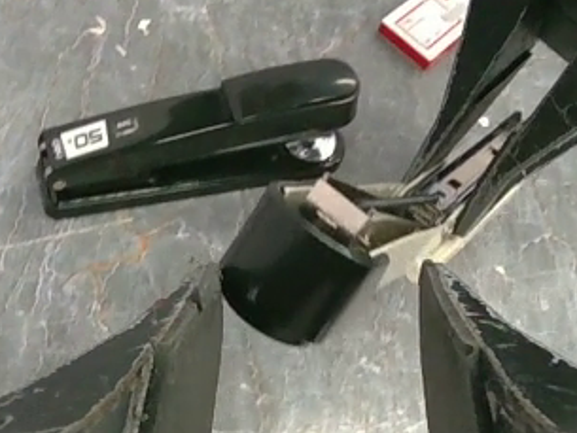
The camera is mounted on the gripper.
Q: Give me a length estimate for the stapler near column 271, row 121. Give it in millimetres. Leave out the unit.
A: 143
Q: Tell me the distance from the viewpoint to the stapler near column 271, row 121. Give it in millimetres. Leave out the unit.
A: 335
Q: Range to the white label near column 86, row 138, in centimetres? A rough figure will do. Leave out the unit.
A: 32
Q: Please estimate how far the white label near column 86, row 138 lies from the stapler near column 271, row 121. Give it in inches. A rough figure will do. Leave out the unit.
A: 3
